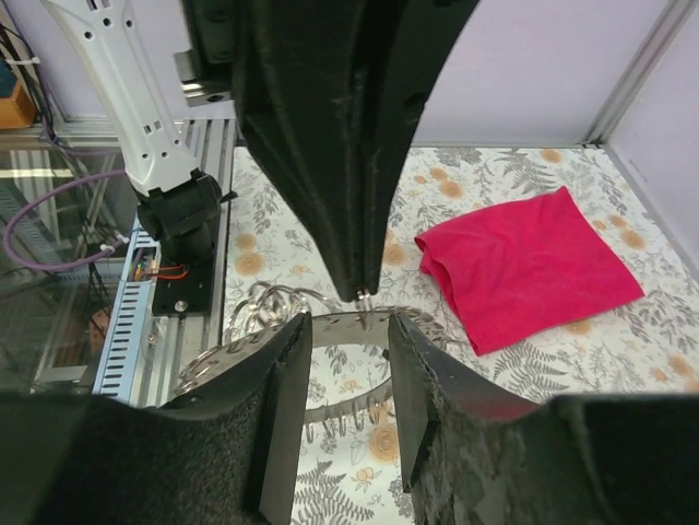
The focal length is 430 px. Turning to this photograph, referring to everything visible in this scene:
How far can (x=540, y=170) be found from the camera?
2.525ft

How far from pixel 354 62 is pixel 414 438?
8.6 centimetres

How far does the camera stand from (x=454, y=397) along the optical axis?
0.246ft

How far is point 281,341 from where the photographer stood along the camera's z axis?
0.114 m

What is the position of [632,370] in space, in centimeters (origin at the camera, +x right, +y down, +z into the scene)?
(35.9, 13.2, 54.3)

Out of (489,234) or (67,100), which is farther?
(67,100)

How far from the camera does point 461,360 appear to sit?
1.736ft

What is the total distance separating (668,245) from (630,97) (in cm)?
30.2

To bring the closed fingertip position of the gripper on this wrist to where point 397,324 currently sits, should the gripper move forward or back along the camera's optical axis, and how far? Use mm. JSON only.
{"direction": "back", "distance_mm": 19}

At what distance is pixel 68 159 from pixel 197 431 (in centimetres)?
80.6

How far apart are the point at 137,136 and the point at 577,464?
457 mm

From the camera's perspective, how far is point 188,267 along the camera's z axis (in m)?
0.556

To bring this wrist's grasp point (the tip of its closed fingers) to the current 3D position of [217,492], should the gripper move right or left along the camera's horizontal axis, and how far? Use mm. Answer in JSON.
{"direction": "left", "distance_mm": 17}

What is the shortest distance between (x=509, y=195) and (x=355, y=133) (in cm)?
66.0

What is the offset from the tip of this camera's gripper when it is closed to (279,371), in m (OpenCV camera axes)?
(-0.016, 0.004, -0.056)

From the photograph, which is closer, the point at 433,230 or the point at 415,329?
the point at 415,329

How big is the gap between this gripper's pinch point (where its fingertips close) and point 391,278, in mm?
447

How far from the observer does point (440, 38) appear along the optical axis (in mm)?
101

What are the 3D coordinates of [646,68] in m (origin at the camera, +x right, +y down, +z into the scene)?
(0.519, -0.353, 0.749)

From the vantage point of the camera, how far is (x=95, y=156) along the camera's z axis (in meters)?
0.703

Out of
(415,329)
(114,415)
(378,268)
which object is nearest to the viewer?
(114,415)

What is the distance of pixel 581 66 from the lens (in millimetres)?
757

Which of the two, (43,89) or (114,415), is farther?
(43,89)

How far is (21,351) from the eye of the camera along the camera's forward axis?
0.592 metres

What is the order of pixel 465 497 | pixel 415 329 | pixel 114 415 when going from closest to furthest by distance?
pixel 114 415
pixel 465 497
pixel 415 329

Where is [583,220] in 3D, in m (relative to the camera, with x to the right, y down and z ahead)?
(0.366, -0.075, 0.675)

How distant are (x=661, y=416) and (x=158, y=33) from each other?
77.4 cm
